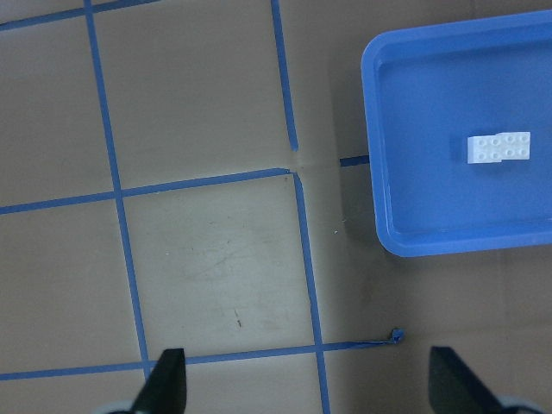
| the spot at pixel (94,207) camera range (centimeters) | 54.5 |
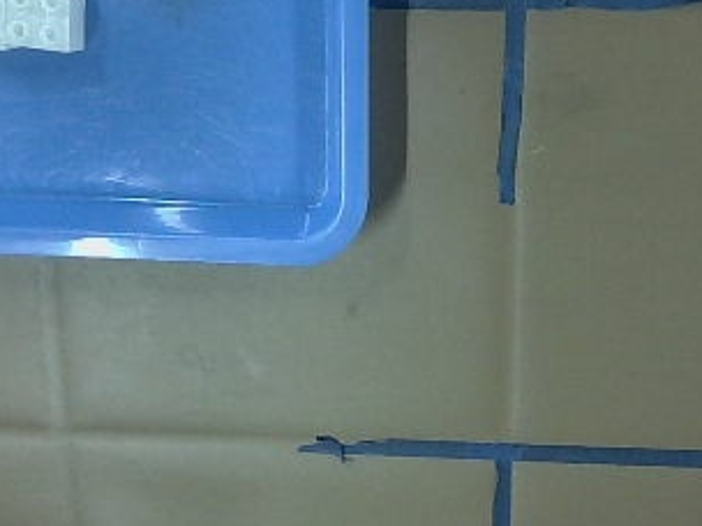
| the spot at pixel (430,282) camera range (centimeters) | 55.3 |
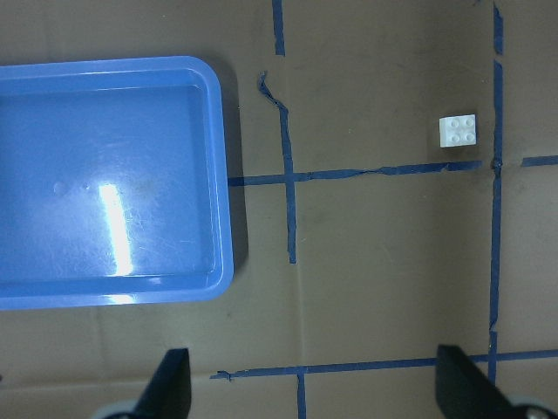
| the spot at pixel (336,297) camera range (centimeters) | 48.4 |
